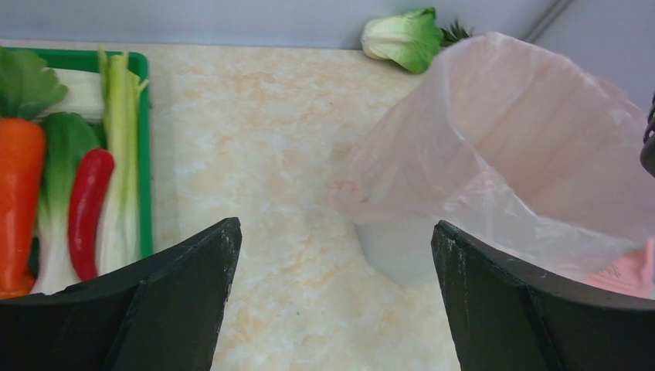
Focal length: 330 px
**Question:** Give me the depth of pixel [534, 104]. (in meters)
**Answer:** 0.373

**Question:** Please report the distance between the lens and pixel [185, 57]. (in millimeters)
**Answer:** 578

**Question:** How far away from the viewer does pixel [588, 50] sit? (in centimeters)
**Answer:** 74.5

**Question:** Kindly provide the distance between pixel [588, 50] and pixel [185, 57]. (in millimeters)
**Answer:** 853

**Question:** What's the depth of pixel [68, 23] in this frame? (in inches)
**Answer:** 20.4

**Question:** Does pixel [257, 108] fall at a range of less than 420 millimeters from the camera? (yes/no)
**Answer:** No.

